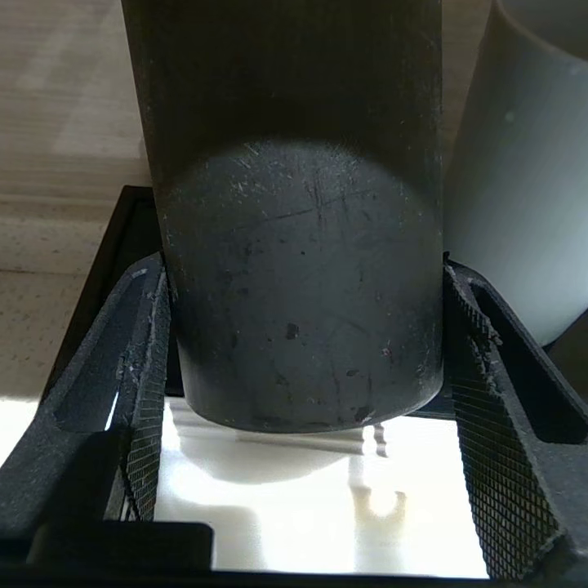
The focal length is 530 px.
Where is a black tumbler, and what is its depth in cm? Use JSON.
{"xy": [288, 84], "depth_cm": 8.5}
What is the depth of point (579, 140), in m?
0.13
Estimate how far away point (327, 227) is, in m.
0.09
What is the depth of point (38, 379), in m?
0.26
